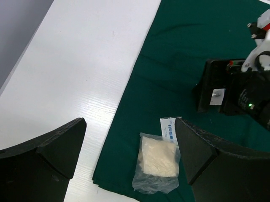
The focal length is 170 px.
Estimate the camera's range to the flat white packet @ (170, 128). In centimeters, please. Roughly is fine. Return JSON.

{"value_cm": 35}

Do you need to move left to be aligned with the flat white packet @ (170, 128)? Return JSON.

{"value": false}

